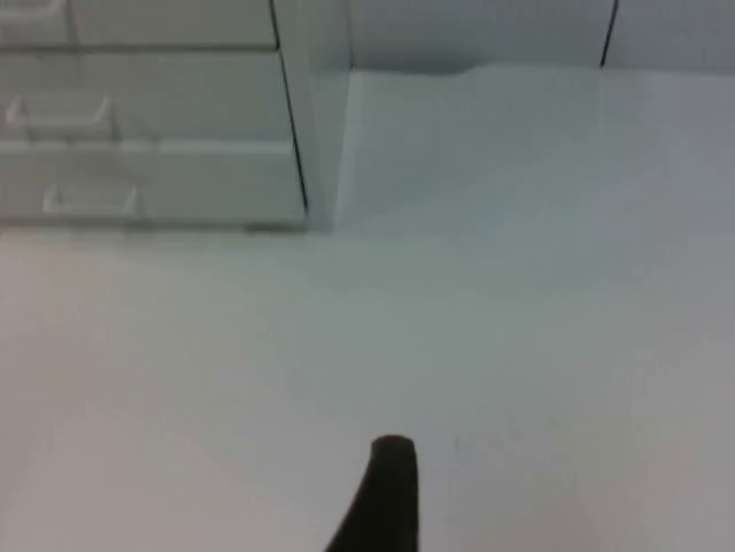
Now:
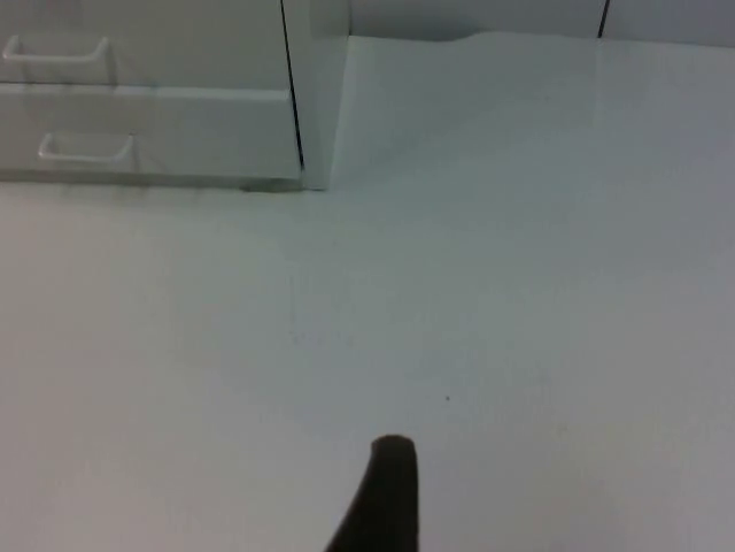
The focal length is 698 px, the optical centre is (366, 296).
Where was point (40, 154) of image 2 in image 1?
[46, 205]
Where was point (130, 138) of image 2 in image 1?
[133, 189]
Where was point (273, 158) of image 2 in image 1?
[276, 204]
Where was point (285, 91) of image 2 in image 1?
[287, 142]
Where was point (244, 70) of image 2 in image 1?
[245, 124]
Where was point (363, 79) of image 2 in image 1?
[365, 115]
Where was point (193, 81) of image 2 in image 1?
[195, 134]
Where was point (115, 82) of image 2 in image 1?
[117, 137]
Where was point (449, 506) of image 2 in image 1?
out of view
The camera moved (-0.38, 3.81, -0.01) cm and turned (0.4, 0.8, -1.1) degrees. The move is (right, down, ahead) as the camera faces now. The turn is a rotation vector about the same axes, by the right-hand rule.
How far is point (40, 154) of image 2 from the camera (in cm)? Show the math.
Match in image 1: (46, 205)
Lens distortion: small
Corrected for the turn = (46, 205) rotated by (-0.4, -0.8, 1.1) degrees = (36, 203)
Parallax in y = 203 - 154 = 49 px
Pixels from centre = 203 - 296 = -93 px
Depth = (focal length * move down - pixels from centre * move ahead) / parallax = (698 * 3.81 - (-93) * (-0.01)) / 49 = (2659.38 - 0.93) / 49 = 2658.45 / 49 = 54.3 cm
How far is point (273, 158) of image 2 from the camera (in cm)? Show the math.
Match in image 1: (276, 204)
Lens distortion: small
Corrected for the turn = (276, 204) rotated by (-0.4, -0.8, 1.1) degrees = (268, 207)
Parallax in y = 207 - 158 = 49 px
Pixels from centre = 207 - 296 = -89 px
Depth = (focal length * move down - pixels from centre * move ahead) / parallax = (698 * 3.81 - (-89) * (-0.01)) / 49 = (2659.38 - 0.89) / 49 = 2658.49 / 49 = 54.3 cm
